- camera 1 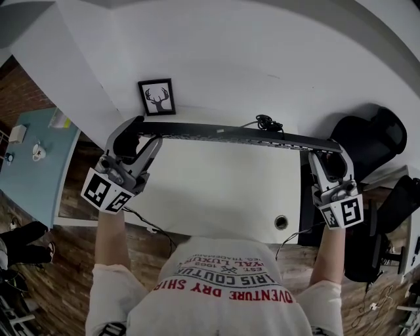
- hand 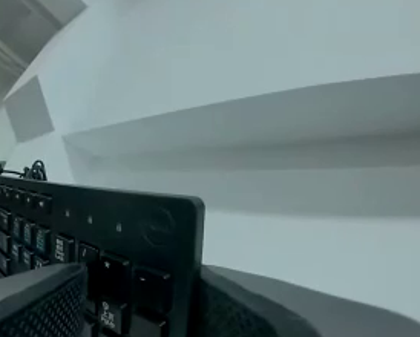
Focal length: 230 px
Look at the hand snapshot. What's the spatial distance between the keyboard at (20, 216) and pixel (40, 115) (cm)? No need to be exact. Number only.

73

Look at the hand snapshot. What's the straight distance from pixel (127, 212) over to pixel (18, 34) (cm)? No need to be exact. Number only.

330

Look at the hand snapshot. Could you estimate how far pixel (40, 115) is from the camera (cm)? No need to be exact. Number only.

64

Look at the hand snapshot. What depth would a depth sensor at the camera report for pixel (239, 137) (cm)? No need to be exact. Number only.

51

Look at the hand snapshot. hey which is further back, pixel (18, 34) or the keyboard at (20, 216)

pixel (18, 34)

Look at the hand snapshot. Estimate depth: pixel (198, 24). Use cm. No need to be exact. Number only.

60

